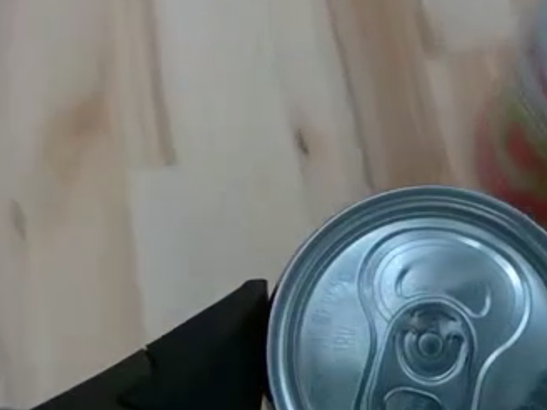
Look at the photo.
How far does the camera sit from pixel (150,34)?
26.9 cm
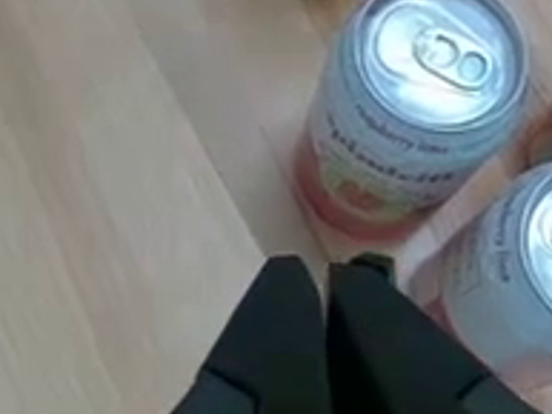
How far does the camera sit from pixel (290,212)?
39.6 cm
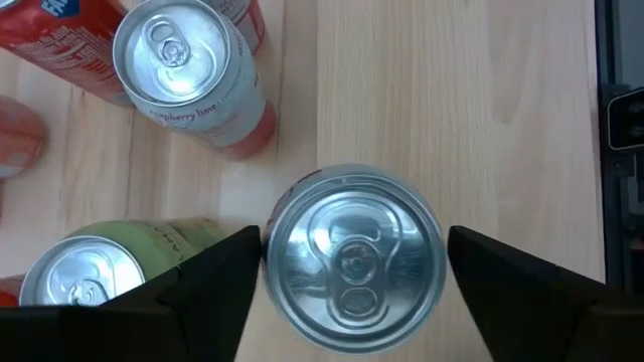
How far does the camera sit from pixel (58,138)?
26.2 cm
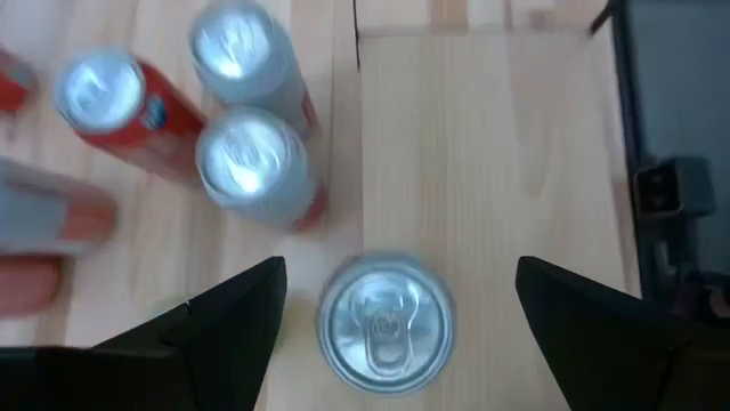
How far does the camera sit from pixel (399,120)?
30.2 cm
